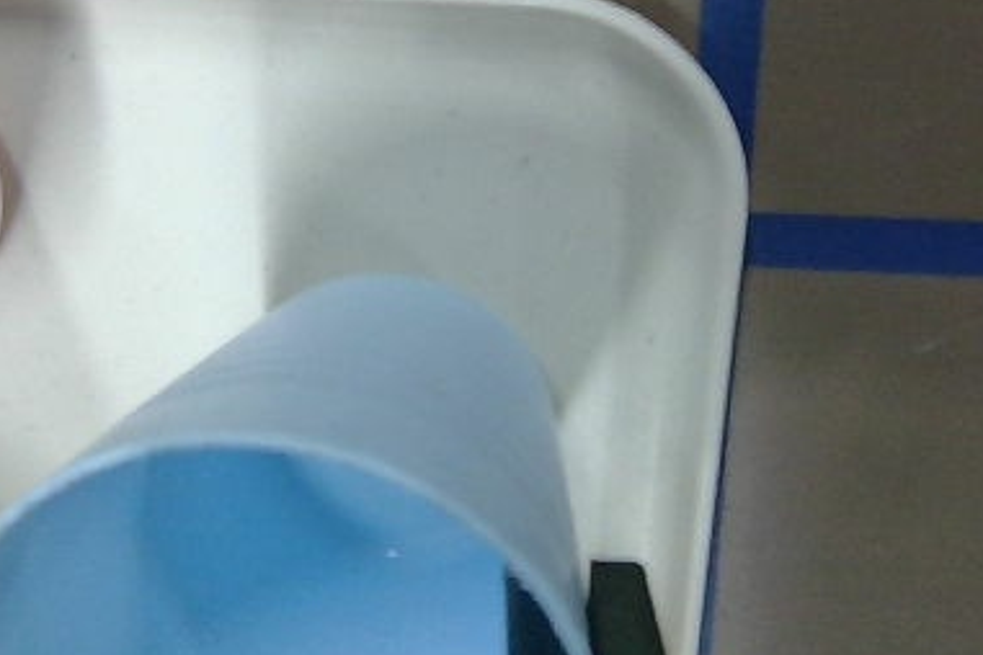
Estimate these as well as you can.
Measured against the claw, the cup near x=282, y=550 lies left.
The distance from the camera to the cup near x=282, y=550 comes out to 20 cm.
